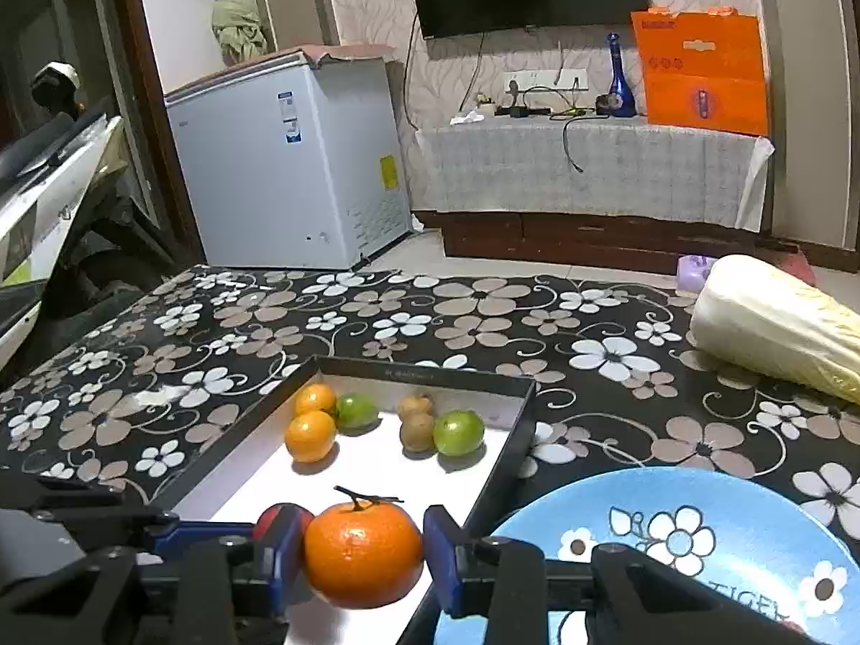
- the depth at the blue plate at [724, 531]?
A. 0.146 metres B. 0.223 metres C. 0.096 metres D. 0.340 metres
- B
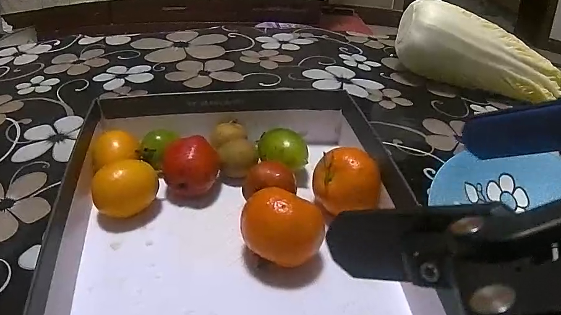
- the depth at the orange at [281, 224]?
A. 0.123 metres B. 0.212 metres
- B
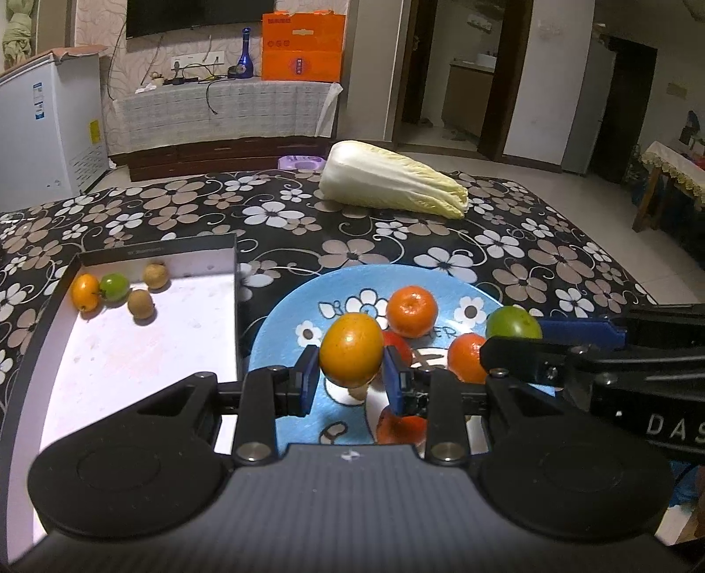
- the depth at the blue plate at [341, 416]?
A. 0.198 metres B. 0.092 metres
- A
